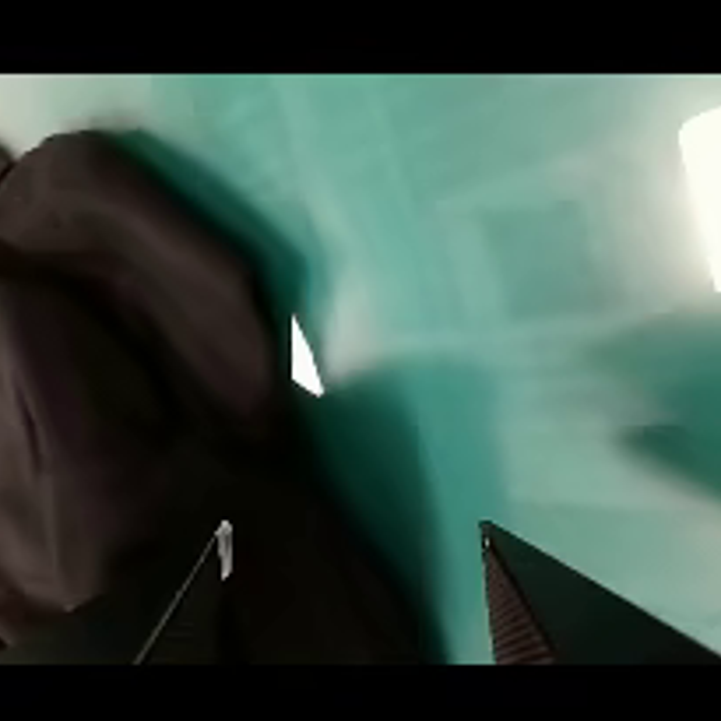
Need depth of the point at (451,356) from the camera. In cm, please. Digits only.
19.0
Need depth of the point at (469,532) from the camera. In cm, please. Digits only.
20.0
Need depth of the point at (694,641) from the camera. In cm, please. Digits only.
11.1
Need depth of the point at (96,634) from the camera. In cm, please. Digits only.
11.1
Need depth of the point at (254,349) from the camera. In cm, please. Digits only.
21.6
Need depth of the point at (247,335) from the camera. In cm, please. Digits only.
21.6
